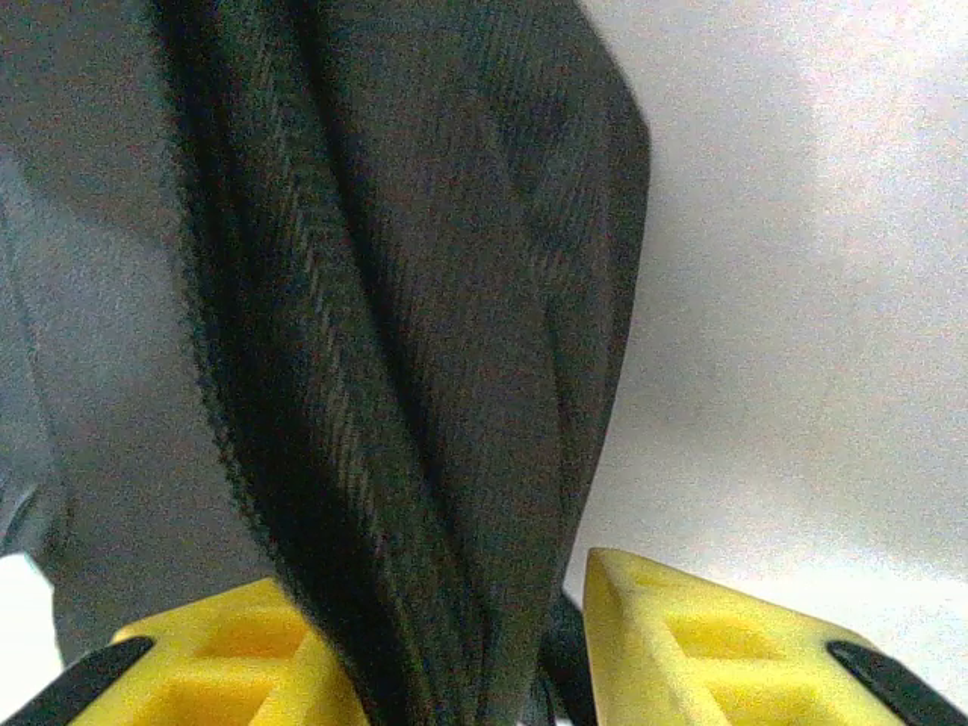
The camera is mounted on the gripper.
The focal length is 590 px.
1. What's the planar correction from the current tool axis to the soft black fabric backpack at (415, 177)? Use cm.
1.0 left, 6.0 up
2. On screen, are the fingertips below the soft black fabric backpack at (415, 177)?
yes
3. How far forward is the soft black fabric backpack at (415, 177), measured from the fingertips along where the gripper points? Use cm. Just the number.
0.7
